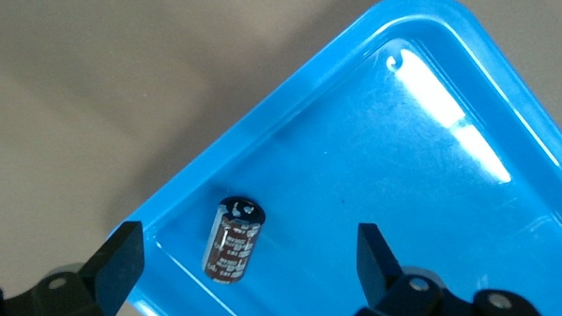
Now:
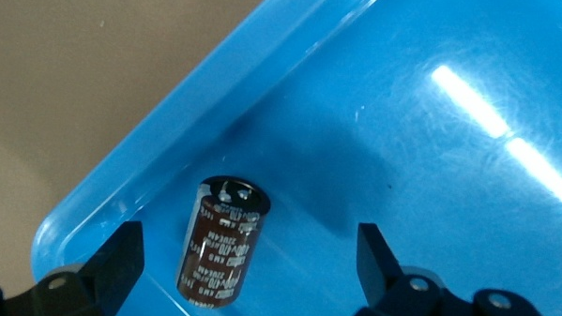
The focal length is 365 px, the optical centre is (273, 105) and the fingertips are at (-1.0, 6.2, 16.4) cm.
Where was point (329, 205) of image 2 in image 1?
[303, 214]
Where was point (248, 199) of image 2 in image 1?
[251, 213]
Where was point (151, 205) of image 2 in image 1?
[180, 217]
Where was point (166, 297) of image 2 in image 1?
[191, 279]
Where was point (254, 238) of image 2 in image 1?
[256, 238]
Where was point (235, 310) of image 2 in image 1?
[242, 285]
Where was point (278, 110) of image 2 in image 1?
[270, 153]
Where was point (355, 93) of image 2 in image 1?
[319, 144]
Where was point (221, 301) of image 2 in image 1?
[234, 279]
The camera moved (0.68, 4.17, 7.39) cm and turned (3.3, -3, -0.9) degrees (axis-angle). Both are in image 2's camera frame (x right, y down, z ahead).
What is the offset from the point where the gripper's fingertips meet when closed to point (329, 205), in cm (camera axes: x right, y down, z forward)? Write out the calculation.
Same point in image 1: (303, 214)
Lens distortion: small
With the camera's turn undone = (303, 214) rotated by (-3.3, 3, 0.9) degrees = (321, 239)
Shift in y = 239 − 205 = 34 px
Pixels from centre = 239 − 105 = 134 px
Depth = (focal length × move down − pixels from centre × move ahead) / shift = (365 × 4.17 − 134 × 7.39) / 34 = (1522.05 − 990.26) / 34 = 531.79 / 34 = 15.6 cm
Right of the camera = (x − centre x) × depth / focal length = (329 − 273) × 15.6 / 365 = 2.4 cm
Down from the camera = (y − centre y) × depth / focal length = (205 − 105) × 15.6 / 365 = 4.3 cm
From the fingertips = (right, down, depth) − fingertips = (2.4, 4.3, 15.6) − (-1.0, 6.2, 16.4) = (3.4, -1.9, -0.8) cm
Would closing now pinch that exact spot? no
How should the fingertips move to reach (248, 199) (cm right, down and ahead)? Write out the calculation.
Same point in image 1: (251, 213)
Lens distortion: small
With the camera's turn undone = (251, 213) rotated by (-3.3, 3, 0.9) degrees = (268, 236)
Shift in y = 236 − 199 = 37 px
Pixels from centre = 236 − 105 = 131 px
Depth = (focal length × move down − pixels from centre × move ahead) / shift = (365 × 4.17 − 131 × 7.39) / 37 = (1522.05 − 968.09) / 37 = 553.96 / 37 = 15.0 cm
Right of the camera = (x − centre x) × depth / focal length = (248 − 273) × 15.0 / 365 = -1.0 cm
Down from the camera = (y − centre y) × depth / focal length = (199 − 105) × 15.0 / 365 = 3.9 cm
From the fingertips = (right, down, depth) − fingertips = (-1.0, 3.9, 15.0) − (-1.0, 6.2, 16.4) = (0.0, -2.3, -1.4) cm
Would closing now pinch that exact spot? no
